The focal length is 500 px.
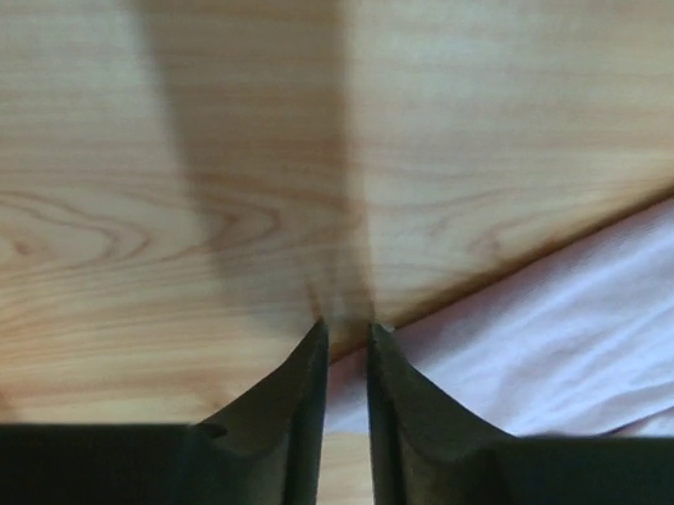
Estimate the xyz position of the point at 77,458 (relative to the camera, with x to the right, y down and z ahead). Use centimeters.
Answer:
(-1.7, 1.3, 3.2)

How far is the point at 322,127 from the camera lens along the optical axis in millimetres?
96

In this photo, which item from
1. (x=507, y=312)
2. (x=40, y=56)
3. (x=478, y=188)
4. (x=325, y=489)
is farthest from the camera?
(x=325, y=489)

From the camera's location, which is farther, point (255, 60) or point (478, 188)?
point (478, 188)

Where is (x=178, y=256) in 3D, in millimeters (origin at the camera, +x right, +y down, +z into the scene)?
(-38, 1, 119)

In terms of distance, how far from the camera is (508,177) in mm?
110

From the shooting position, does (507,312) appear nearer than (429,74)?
No

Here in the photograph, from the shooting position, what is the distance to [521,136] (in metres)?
0.101

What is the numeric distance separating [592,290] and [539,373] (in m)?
0.045

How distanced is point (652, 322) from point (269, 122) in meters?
0.134

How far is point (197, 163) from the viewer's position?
99 millimetres

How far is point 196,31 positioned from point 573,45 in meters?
0.064

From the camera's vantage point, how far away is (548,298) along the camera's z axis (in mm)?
135

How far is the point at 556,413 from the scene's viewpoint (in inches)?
7.53

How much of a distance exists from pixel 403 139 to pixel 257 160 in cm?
2.9

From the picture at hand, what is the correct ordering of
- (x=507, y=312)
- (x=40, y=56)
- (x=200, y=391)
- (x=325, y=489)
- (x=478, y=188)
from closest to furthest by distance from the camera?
(x=40, y=56) < (x=478, y=188) < (x=507, y=312) < (x=200, y=391) < (x=325, y=489)

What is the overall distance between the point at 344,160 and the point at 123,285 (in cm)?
6.6

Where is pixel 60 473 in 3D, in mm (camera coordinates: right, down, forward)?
(-18, 14, 31)

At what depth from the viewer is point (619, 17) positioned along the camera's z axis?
84 millimetres

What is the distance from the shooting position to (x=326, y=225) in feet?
0.380

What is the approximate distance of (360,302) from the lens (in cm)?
14.1

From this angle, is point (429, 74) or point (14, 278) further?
point (14, 278)
